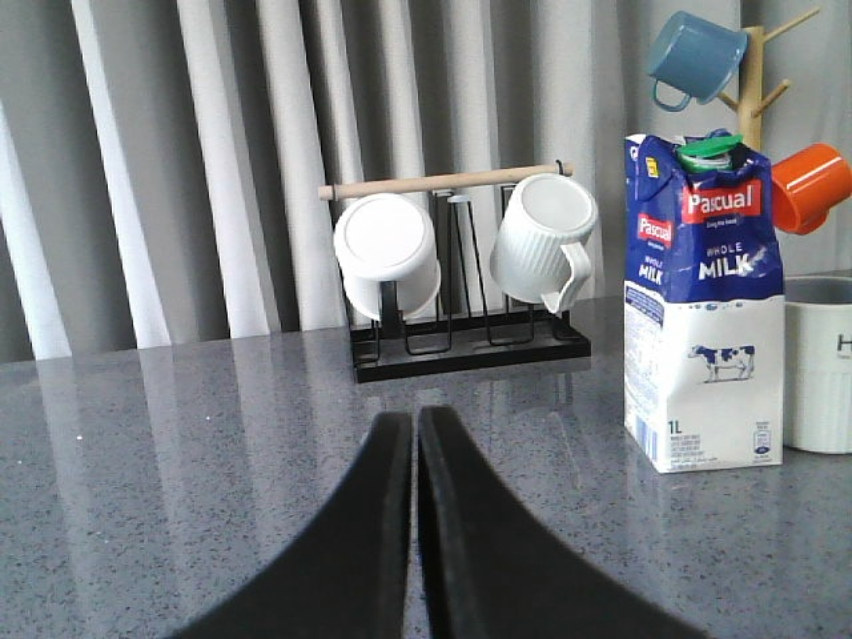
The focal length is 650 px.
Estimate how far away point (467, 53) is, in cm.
73.8
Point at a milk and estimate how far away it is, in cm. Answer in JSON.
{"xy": [702, 306], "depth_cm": 36.8}
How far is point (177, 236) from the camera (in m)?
0.755
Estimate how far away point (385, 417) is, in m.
0.109
